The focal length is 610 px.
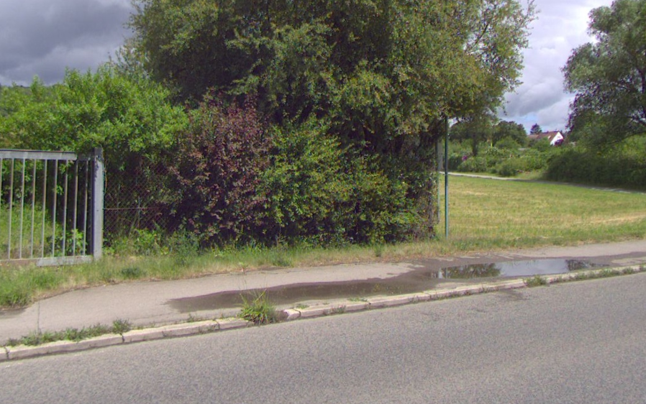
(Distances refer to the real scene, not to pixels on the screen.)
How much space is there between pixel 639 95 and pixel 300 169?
45052mm

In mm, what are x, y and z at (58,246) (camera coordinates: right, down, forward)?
(-4250, 706, 9429)

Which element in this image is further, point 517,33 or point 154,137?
point 517,33

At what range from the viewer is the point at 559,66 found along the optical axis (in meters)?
55.5

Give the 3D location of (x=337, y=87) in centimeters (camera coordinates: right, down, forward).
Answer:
(25, -202, 1120)

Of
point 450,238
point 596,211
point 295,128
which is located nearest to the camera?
point 295,128

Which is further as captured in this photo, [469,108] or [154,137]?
[469,108]

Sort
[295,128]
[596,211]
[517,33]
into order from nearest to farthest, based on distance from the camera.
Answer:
[295,128] → [517,33] → [596,211]

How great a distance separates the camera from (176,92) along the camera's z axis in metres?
12.9

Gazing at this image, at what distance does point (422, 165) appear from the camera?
531 inches

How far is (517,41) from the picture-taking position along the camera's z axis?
13.5 m

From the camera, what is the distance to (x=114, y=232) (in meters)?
9.73

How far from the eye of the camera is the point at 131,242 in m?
10.3

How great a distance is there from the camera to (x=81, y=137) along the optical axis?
9.03 meters

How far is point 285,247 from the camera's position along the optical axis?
10.6 metres

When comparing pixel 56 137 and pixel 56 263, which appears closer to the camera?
pixel 56 263

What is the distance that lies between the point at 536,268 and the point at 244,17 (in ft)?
22.7

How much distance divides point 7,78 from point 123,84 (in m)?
1.85

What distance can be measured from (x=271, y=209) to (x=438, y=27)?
16.0ft

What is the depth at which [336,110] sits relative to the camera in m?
11.4

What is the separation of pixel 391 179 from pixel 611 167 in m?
45.6

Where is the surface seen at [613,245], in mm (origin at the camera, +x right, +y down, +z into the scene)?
(5786, 821, 13417)

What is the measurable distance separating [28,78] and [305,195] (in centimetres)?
530
